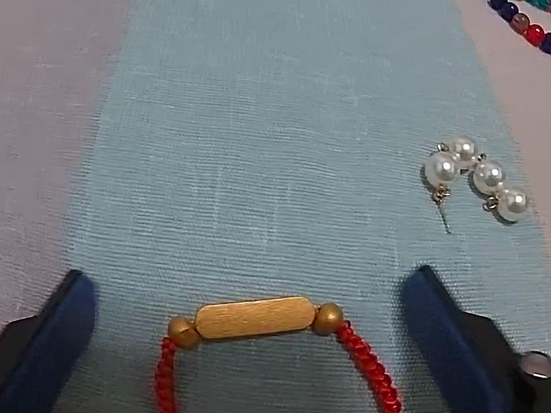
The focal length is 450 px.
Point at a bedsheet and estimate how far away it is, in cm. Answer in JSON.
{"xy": [152, 15], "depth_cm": 17.3}
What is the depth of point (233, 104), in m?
0.15
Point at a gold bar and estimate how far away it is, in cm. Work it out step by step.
Position in the image: (258, 316)
Opposite edges: (194, 323), (314, 312)
Size in the image = √((314 − 194)² + (323 − 312)²) = 121 px
Real size ≈ 3.0 cm
Depth = focal length × real size / size in the image = 450 × 3.0 / 121 = 11.2 cm
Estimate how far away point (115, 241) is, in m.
0.12
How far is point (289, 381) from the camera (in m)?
0.10
